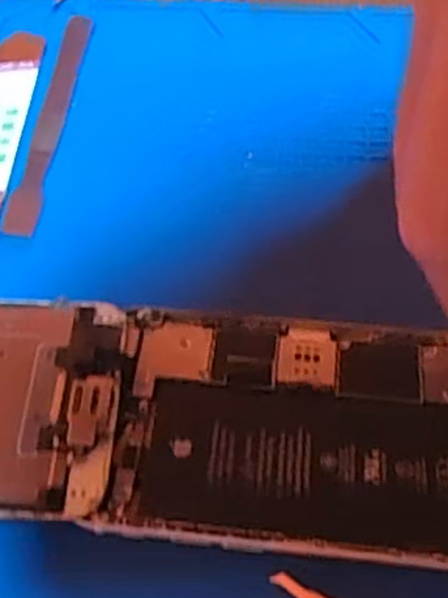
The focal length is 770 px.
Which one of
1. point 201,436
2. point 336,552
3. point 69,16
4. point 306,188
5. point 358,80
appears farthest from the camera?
point 69,16

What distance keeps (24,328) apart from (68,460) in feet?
0.14

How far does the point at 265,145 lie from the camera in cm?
28.0

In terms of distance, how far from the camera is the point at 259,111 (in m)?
0.29

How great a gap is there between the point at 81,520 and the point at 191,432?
0.04 metres

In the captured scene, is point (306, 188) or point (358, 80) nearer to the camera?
point (306, 188)

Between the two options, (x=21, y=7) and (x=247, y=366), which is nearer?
(x=247, y=366)

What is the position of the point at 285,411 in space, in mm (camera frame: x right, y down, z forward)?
(17, 31, 212)

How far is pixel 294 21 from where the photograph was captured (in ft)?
1.07

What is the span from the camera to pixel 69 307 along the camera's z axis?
0.23 metres

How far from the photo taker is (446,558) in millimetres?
185

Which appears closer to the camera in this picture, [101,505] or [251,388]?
[101,505]

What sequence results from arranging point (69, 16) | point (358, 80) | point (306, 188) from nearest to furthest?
point (306, 188) < point (358, 80) < point (69, 16)

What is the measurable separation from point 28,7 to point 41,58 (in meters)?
0.04

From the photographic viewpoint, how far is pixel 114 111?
0.957ft

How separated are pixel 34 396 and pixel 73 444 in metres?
0.02

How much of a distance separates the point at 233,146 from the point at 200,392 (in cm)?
10.6

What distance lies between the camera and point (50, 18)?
32.8 cm

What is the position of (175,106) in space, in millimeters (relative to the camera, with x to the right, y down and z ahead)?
(-19, -74, 295)

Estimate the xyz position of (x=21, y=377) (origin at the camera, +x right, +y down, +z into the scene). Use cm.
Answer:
(-5.5, 2.2, 21.2)

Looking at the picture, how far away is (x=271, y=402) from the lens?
21.3 centimetres

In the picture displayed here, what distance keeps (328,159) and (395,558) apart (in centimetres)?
14.2

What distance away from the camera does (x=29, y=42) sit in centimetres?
31.7
